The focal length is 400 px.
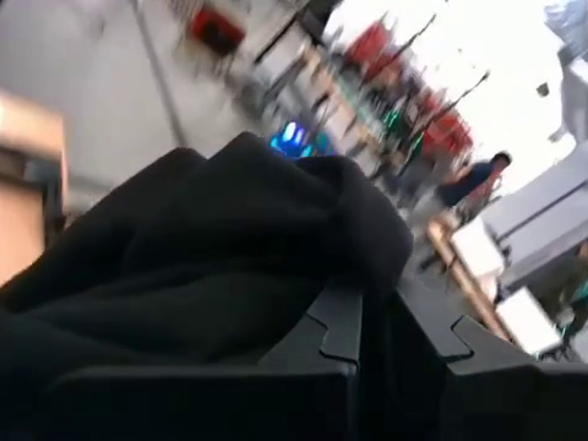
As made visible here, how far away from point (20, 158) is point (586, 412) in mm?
786

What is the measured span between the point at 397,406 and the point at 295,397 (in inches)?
2.16

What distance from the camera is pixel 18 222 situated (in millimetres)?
591

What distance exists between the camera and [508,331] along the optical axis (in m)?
2.508

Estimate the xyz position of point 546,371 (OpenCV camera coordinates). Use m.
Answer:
(0.023, 0.014, 0.034)

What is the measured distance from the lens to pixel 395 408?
3.12 inches

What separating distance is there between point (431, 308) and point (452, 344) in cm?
1.4

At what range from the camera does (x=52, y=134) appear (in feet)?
2.465

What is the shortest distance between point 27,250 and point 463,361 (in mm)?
648

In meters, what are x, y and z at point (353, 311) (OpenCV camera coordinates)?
(0.011, 0.017, 0.075)

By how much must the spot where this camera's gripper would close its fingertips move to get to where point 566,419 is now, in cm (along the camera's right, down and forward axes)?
(0.4, -0.1, -7.5)

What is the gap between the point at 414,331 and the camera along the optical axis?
0.069 m

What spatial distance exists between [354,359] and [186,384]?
3.2cm

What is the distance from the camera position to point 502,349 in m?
0.060

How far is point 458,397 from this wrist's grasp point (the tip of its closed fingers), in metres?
0.057

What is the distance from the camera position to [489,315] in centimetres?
260.1

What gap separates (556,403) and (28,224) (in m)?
0.696

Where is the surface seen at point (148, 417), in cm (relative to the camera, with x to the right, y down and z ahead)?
(-1.2, 1.7, 3.5)

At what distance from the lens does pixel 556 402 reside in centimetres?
3.3

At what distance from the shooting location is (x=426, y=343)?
0.063m
